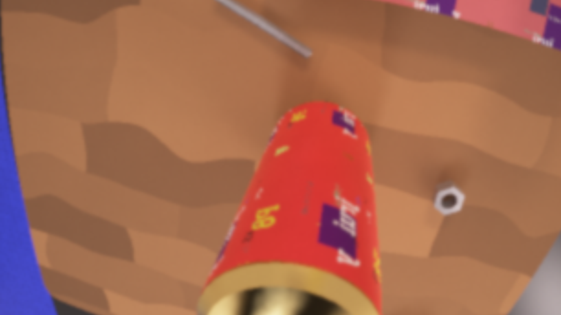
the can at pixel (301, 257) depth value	96 millimeters.
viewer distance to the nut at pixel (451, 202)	220 millimeters.
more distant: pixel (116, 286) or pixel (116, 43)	Pixel (116, 286).
